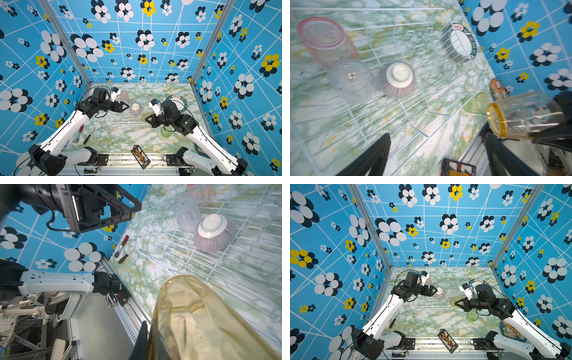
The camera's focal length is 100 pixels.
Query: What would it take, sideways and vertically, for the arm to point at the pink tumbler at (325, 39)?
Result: Move 20.5cm left and 7.0cm up.
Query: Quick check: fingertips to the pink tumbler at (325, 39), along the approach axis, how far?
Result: 13.6cm ahead.
